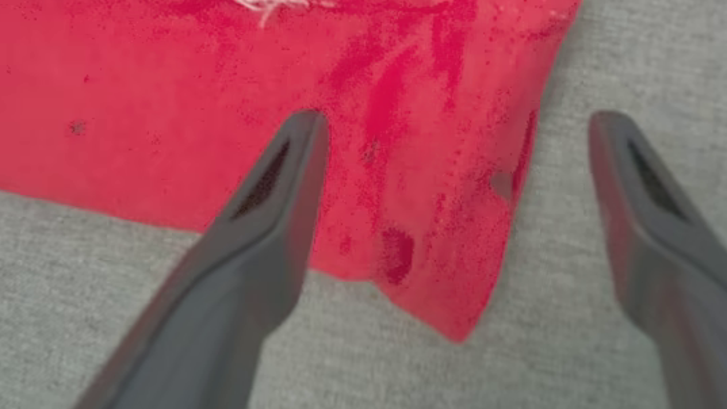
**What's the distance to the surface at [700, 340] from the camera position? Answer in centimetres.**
6.9 cm.

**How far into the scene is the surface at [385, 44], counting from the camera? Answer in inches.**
6.1 in.

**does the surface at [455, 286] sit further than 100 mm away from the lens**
Yes.

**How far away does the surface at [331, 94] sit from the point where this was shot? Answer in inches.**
6.3 in.

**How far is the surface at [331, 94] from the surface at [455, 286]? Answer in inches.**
2.1 in.

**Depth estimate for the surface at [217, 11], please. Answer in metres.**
0.166 m.

